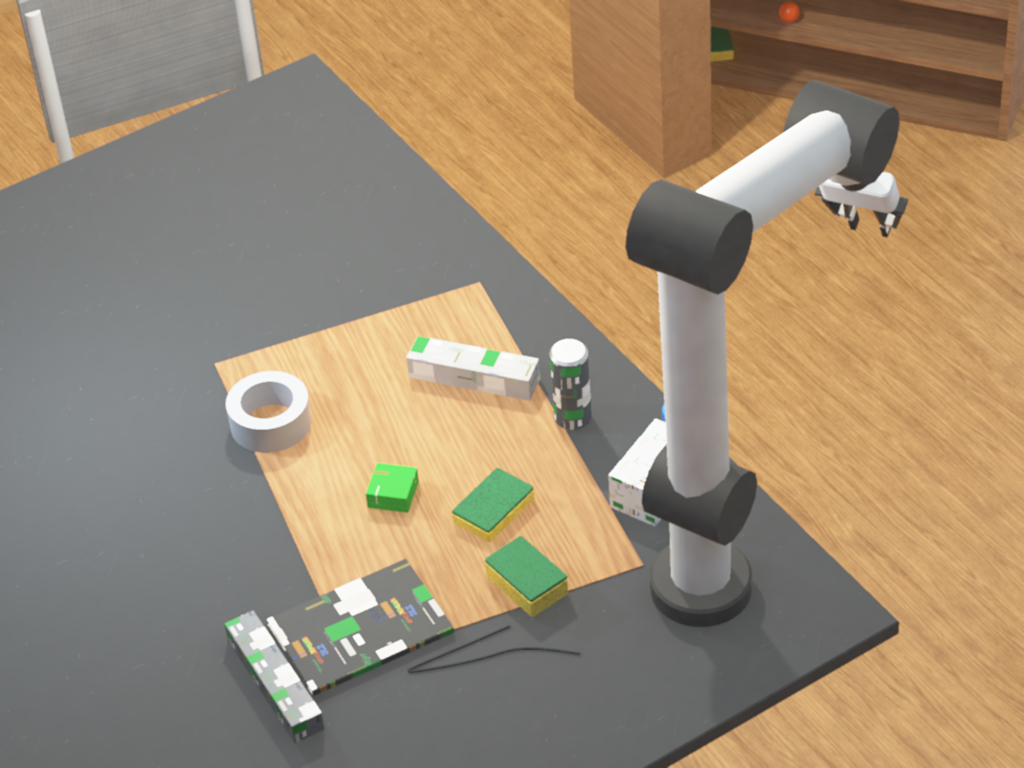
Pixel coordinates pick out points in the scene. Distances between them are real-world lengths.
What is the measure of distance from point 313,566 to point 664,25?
6.625 feet

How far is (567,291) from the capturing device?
17.312ft

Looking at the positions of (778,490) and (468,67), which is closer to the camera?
(778,490)

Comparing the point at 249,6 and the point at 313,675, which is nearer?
the point at 313,675

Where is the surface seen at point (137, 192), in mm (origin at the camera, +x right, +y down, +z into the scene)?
(-590, -301, 4140)

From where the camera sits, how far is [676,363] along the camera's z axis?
313.6 cm

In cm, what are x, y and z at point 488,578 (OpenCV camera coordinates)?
(-3.1, 26.0, 351.8)

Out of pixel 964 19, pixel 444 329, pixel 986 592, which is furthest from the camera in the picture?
pixel 964 19

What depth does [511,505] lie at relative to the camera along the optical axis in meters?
3.575

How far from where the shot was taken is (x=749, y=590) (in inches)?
135.63

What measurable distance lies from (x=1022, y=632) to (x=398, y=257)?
1.365 meters

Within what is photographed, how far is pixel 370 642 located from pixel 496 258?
772mm

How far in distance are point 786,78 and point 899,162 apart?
1.155 feet

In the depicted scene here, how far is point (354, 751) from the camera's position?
3328 millimetres

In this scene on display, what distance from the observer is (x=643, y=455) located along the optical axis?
3.575 m

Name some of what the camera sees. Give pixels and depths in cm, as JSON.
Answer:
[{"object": "sponge", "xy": [493, 504], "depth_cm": 357.8}]

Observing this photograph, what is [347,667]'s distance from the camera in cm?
340.9

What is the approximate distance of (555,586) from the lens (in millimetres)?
3458
